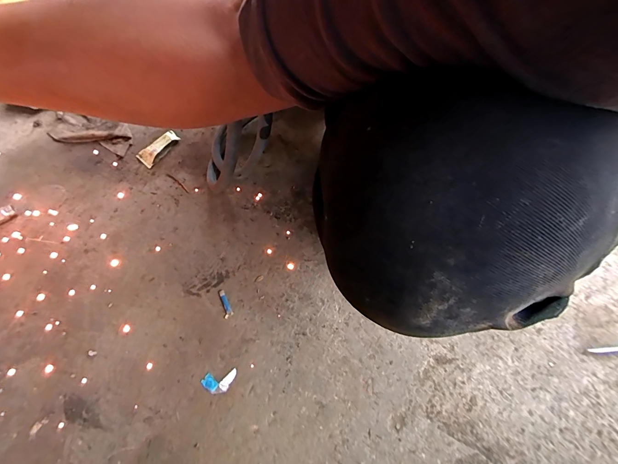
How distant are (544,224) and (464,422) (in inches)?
14.99

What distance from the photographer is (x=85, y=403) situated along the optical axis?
413 mm

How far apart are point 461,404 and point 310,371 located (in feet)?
0.638

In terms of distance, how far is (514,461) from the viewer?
35.6cm

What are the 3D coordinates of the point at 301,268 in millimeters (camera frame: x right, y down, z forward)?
(-12, 61, 514)

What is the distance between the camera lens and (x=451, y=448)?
0.369m

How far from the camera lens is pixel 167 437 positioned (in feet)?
1.275

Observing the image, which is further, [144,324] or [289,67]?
[144,324]

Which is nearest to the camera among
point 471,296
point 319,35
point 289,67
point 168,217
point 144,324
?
point 471,296

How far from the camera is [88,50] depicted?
20.1cm

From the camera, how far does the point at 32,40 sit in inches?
7.75

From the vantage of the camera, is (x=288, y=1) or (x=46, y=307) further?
(x=46, y=307)

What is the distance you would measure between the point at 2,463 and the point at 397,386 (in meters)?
0.497

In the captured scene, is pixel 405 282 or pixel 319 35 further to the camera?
pixel 319 35

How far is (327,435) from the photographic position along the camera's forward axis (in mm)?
382

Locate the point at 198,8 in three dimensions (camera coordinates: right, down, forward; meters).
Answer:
(-0.075, -0.152, 0.213)

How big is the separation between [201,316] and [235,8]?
400 mm

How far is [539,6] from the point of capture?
0.090 metres

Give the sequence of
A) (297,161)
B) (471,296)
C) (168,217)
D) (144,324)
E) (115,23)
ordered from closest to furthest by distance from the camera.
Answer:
1. (471,296)
2. (115,23)
3. (144,324)
4. (168,217)
5. (297,161)

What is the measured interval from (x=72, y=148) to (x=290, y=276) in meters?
0.583

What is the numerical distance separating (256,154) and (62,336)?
1.293ft

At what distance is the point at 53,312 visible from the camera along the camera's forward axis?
0.482 meters

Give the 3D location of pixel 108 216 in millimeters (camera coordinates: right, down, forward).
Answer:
(-374, -29, 581)
